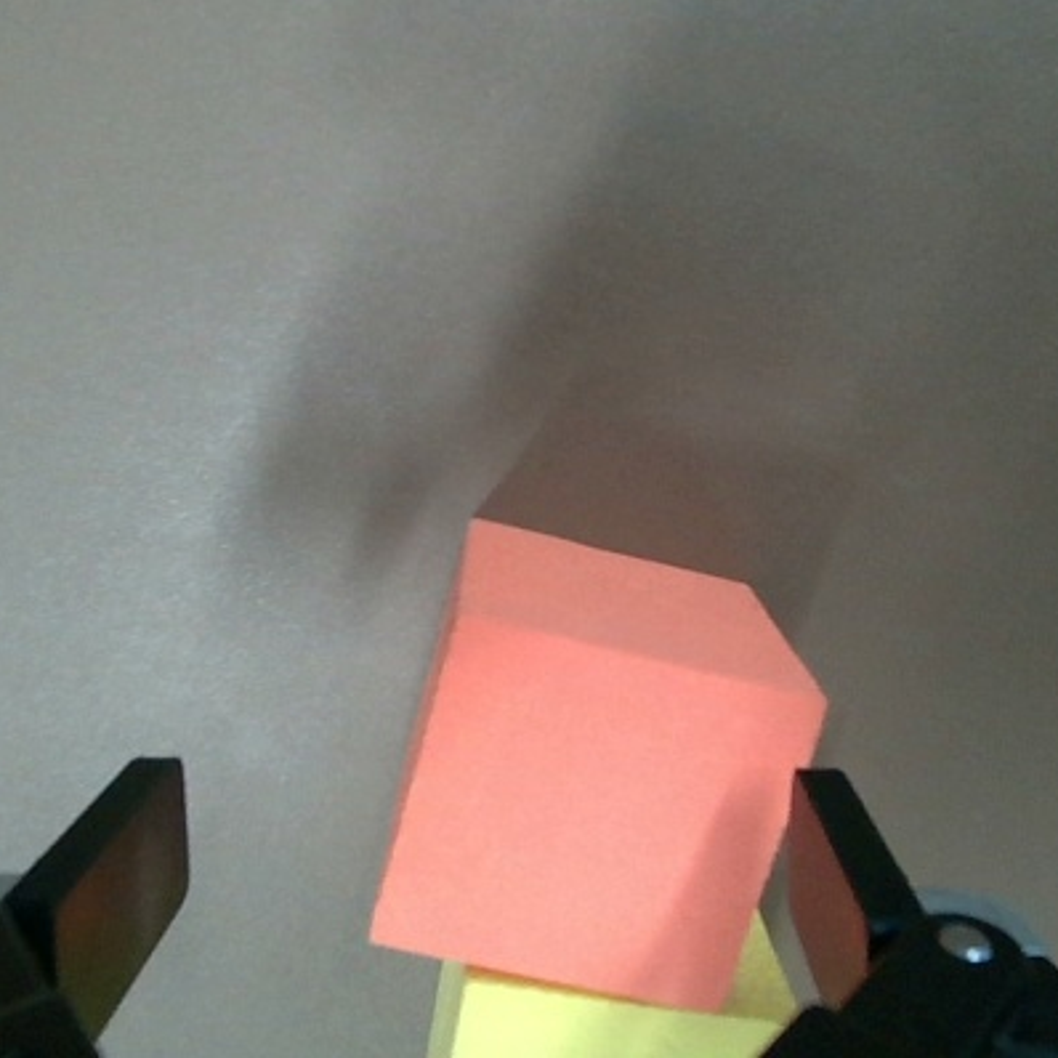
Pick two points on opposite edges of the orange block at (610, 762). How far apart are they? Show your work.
True size ≈ 7.9 cm
Edge pixels: (556, 982), (659, 564)
Size in pixels = √((659 - 556)² + (982 - 564)²) = 431 px
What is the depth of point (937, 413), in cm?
21.9
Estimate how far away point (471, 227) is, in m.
0.207
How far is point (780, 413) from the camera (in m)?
0.218
